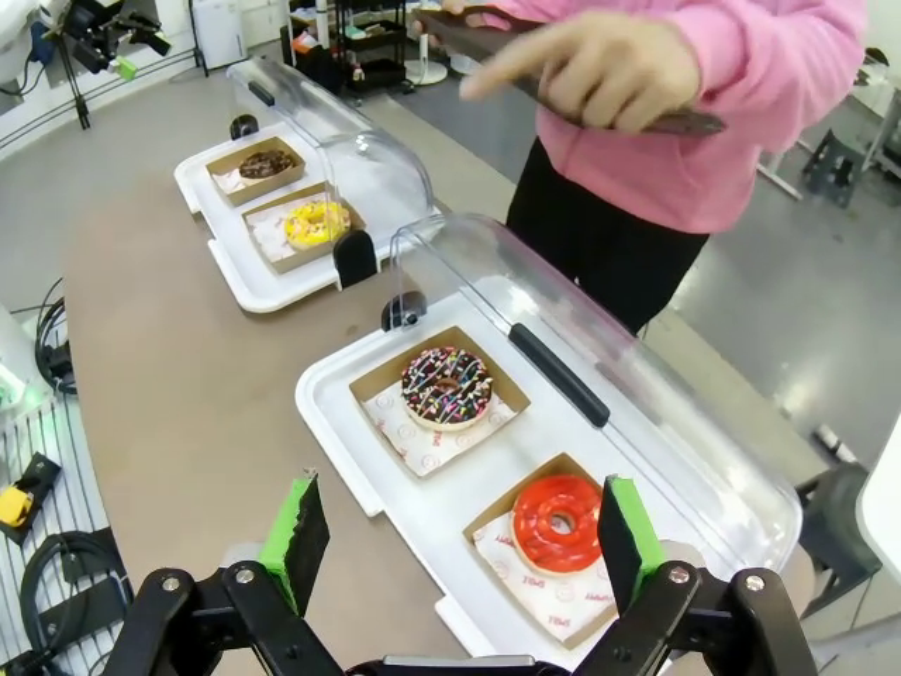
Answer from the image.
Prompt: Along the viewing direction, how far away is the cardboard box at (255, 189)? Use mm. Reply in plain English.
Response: The distance from the camera to the cardboard box at (255, 189) is 747mm.

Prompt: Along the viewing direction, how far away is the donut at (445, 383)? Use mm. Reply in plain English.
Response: The distance from the camera to the donut at (445, 383) is 523mm.

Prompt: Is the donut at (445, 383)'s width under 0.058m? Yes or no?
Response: No.

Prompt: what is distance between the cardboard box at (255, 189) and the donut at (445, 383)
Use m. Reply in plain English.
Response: Measured point to point, the cardboard box at (255, 189) and the donut at (445, 383) are 0.477m apart.

